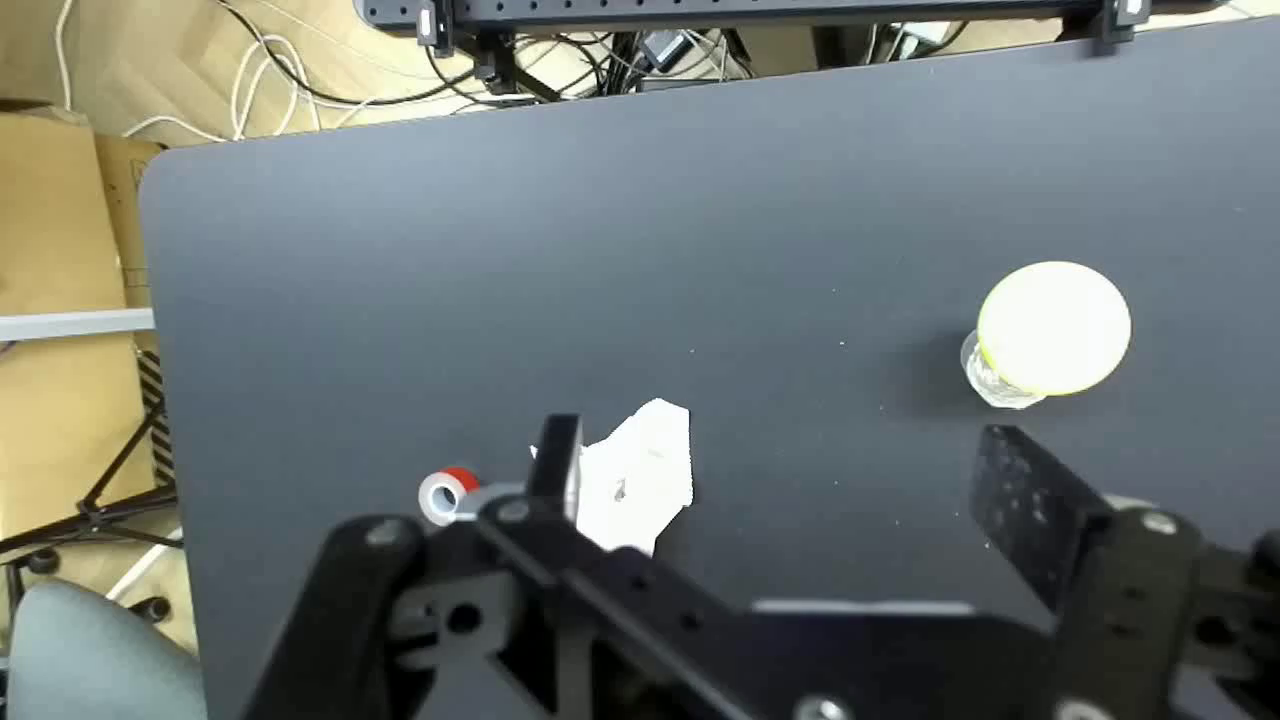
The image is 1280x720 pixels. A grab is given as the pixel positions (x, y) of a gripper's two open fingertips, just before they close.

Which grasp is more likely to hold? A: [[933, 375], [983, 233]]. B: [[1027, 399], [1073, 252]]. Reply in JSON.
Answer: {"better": "B", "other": "slips"}

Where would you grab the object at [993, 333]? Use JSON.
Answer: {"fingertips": [[1008, 397], [1074, 250]]}

